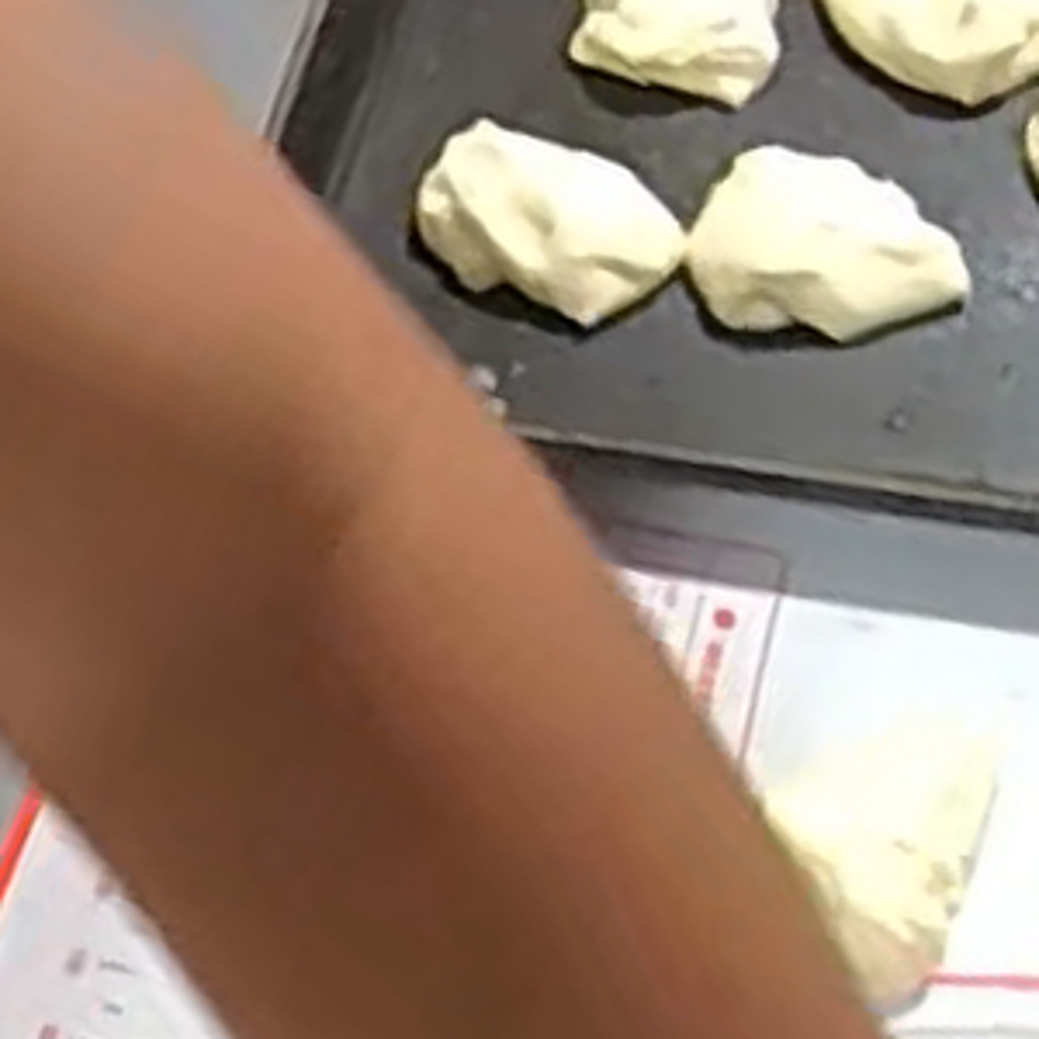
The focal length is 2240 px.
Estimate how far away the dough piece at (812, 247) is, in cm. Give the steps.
Edge pixels: (685, 245), (971, 282)
True size ≈ 8.7 cm
Apparent size = √((971 − 685)² + (282 − 245)²) = 288 px
Depth = focal length × true size ÷ apparent size = 2240 × 8.7 ÷ 288 = 67.7 cm
